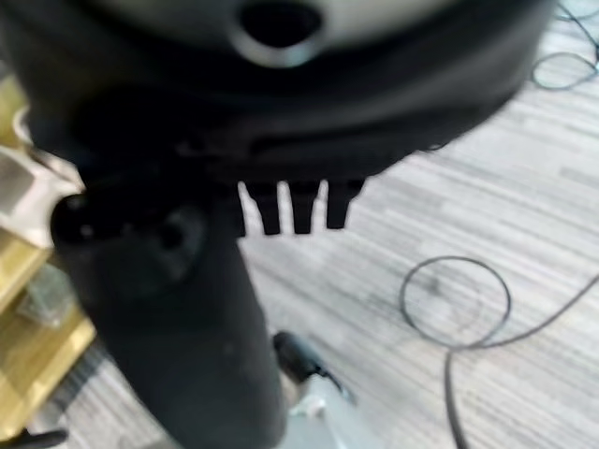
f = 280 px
As far as I can tell, the surface at <357, 204> is 63.6 cm from the camera.
The Euclidean distance from the surface at <212, 433> to the surface at <33, 262> measures 40.4 cm.
The depth of the surface at <33, 262> exceeds that of the surface at <137, 287> by 29.2 cm.
